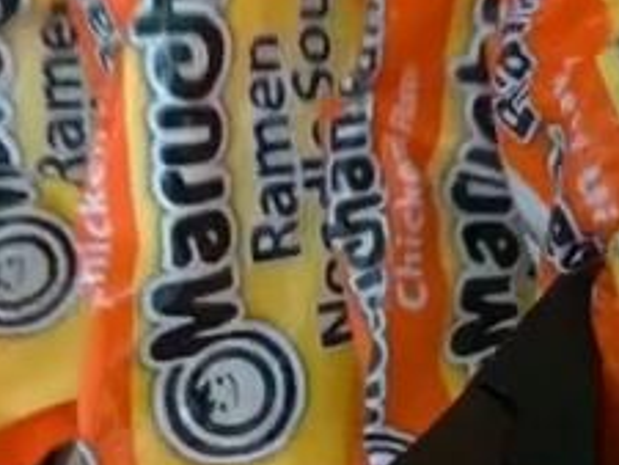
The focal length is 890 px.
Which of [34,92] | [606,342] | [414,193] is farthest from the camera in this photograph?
[34,92]

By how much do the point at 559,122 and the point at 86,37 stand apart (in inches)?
3.48

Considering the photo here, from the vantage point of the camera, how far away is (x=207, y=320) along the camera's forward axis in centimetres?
14.4

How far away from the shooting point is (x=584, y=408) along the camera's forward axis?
0.069m

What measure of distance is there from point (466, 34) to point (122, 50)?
5.1 cm

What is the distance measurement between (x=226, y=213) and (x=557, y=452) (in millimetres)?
87

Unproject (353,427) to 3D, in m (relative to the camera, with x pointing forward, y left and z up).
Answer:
(0.142, -0.007, -0.030)

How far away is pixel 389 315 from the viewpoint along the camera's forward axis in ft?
0.440

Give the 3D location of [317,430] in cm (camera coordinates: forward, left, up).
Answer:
(14.3, -0.2, -3.0)

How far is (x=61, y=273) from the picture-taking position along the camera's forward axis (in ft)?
0.542

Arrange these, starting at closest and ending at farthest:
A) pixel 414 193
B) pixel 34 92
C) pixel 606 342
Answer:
pixel 606 342 < pixel 414 193 < pixel 34 92

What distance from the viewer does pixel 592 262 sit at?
93 mm

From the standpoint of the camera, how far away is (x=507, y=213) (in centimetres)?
12.8

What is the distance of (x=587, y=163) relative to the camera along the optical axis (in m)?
0.093

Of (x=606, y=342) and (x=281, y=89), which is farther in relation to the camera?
(x=281, y=89)

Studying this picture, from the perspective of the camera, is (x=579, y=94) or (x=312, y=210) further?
(x=312, y=210)

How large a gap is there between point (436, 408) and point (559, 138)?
0.052m

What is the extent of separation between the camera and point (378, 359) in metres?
0.135

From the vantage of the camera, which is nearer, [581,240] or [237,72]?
[581,240]

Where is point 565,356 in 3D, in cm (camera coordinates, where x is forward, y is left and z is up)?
(7.9, -2.3, -1.1)

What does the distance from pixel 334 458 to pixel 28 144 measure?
0.073 metres

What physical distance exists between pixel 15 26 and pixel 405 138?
0.071 meters

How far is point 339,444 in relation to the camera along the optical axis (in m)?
0.142
